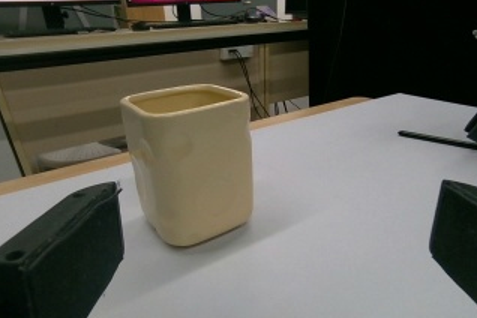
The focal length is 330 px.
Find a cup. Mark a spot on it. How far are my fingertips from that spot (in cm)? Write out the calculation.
Where the fingertips would meet: at (268, 195), depth ≈ 11.4 cm
Cup: at (185, 122), depth ≈ 21.1 cm
Forward = object depth - fingertip depth = 21.1 - 11.4 = 9.7 cm
Right of the fingertips ≈ -4.5 cm
Down from the fingertips ≈ -4.1 cm
Total distance = sqrt(forward^2 + right^2 + down^2) = sqrt(9.7^2 + (-4.5)^2 + (-4.1)^2) = 11.5 cm
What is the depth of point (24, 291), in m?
0.056
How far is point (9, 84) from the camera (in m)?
1.167
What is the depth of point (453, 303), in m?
0.197
